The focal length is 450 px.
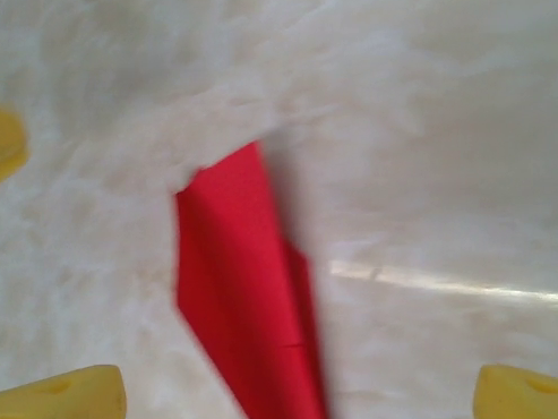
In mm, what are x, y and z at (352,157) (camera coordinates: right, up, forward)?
(34, 24, 204)

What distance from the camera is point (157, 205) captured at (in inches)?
11.14

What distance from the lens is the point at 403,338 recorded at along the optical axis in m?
0.177

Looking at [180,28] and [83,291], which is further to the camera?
[83,291]

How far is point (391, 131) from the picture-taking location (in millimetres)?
194

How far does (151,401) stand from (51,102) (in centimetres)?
26.4

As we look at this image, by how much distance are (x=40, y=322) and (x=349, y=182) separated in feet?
0.928

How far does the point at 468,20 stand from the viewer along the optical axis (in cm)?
17.9

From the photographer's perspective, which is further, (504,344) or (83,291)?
(83,291)

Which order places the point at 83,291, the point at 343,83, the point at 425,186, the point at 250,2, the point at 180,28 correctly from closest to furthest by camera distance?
the point at 425,186
the point at 343,83
the point at 250,2
the point at 180,28
the point at 83,291

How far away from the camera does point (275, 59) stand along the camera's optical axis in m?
0.240

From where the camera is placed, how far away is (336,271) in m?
0.200

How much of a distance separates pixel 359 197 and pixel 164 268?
0.134 meters

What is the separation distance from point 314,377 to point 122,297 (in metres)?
0.152

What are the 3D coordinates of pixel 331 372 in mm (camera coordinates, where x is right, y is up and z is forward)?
(23, -72, 194)

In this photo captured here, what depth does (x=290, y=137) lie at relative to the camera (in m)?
0.227

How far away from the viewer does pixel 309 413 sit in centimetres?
19.2

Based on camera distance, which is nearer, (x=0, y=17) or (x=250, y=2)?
(x=250, y=2)

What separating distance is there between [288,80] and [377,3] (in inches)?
2.23

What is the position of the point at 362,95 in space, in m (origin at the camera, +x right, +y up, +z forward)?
(0.039, 0.052, 0.205)

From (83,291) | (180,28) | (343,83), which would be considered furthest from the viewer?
(83,291)

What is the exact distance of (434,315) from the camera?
0.171 metres

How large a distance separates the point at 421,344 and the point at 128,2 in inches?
12.17
